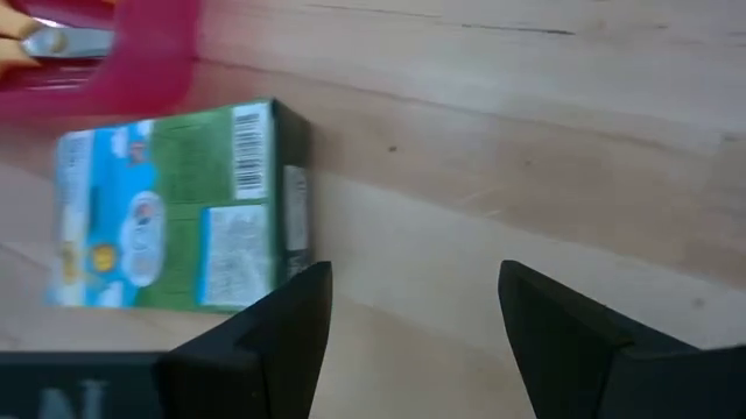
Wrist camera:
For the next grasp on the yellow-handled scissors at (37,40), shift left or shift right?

From what I can see, left.

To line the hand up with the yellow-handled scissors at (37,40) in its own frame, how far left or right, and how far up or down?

Move the gripper 19.7cm left and 7.2cm up.

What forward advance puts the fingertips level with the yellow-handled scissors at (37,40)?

13.1cm along the approach axis.

